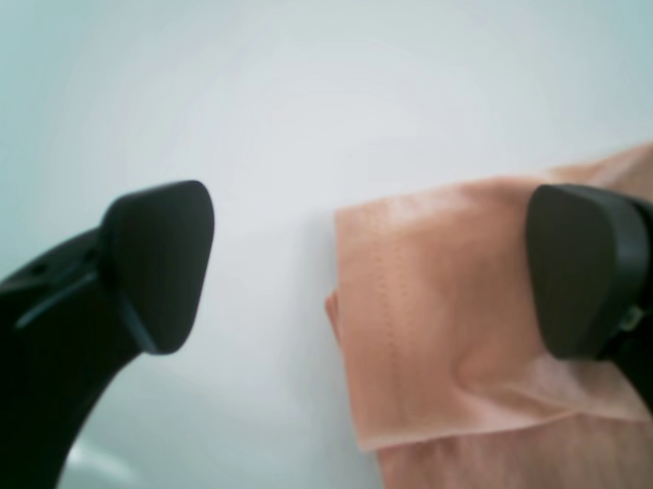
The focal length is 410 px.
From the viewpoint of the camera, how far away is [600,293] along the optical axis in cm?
6.4

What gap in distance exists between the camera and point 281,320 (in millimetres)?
154

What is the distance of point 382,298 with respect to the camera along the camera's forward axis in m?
0.13

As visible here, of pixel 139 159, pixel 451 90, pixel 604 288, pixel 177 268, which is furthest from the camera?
pixel 139 159

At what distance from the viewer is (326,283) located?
146 mm

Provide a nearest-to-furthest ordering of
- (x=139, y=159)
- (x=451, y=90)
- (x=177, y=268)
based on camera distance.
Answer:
(x=177, y=268), (x=451, y=90), (x=139, y=159)

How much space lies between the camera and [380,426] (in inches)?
4.81

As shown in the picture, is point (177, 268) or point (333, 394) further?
point (333, 394)

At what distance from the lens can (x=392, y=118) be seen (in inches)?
5.50

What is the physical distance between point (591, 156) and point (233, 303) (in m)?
0.14

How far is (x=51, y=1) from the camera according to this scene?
0.810ft

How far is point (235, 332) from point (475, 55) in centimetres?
13.3

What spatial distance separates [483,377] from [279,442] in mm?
79

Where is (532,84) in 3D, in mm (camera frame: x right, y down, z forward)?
(64, -50, 118)

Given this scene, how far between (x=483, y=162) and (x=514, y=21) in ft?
0.15

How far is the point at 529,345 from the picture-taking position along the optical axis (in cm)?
10.9

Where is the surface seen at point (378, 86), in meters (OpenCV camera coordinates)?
(0.019, -0.057, 0.144)

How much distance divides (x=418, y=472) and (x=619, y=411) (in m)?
0.06

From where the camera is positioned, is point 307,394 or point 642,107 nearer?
point 642,107

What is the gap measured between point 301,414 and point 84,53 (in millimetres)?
216

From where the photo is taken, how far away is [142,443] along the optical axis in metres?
0.18

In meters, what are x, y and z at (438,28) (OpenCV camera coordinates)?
(0.039, -0.075, 0.135)

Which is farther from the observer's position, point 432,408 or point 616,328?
point 432,408
